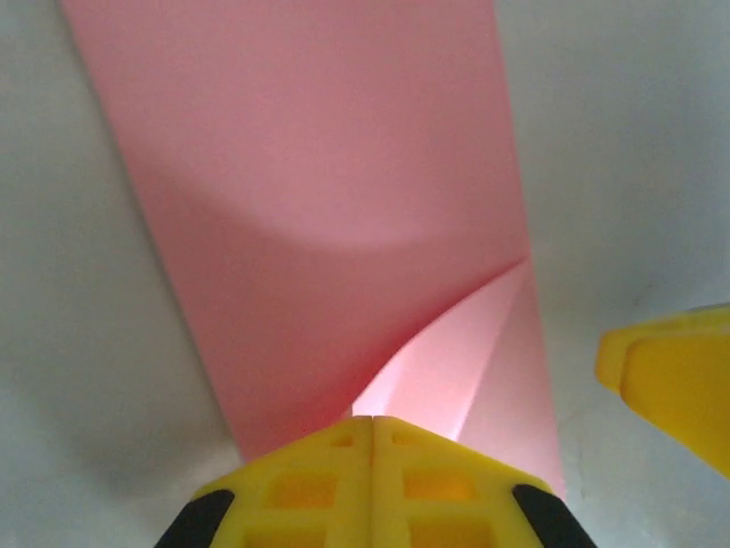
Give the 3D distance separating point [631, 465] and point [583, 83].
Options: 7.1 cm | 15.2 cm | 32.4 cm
15.2 cm
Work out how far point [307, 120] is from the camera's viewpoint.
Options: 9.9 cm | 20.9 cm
9.9 cm
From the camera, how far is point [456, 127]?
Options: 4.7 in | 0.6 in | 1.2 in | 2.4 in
4.7 in
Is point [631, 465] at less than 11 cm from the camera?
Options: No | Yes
No
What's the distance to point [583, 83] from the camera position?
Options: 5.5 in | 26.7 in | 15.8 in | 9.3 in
5.5 in
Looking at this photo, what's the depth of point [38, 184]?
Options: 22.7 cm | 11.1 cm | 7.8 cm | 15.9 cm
7.8 cm
